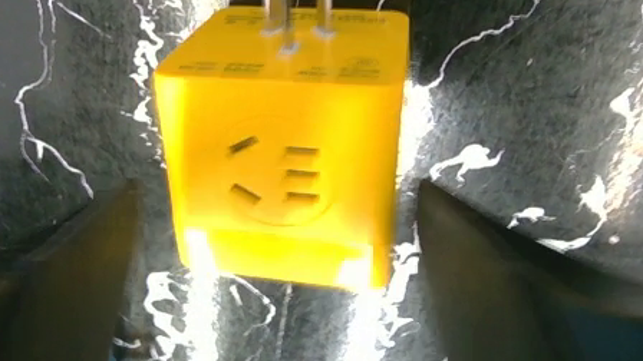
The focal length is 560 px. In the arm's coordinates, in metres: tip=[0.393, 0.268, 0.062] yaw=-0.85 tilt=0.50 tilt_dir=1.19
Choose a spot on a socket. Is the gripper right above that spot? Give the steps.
Socket: at (283, 152)
Going straight down, the gripper lands at: (274, 190)
Offset right in the picture: about 0.005 m
Offset up in the picture: about 0.018 m
Picture right, in the arm's axes = (cos(yaw), sin(yaw)) = (cos(-0.85), sin(-0.85)) = (0.660, -0.751)
Picture up, in the arm's axes = (-sin(yaw), cos(yaw)) = (0.751, 0.660)
Move = offset right * picture right + offset up * picture up = 0.005 * (0.660, -0.751) + 0.018 * (0.751, 0.660) = (0.017, 0.008) m
New position = tip + move = (0.393, 0.268) + (0.017, 0.008) = (0.410, 0.276) m
Distance to move = sqrt(0.017^2 + 0.008^2) = 0.019 m
Lined up (within 0.02 m)? 0.019 < 0.02, so yes
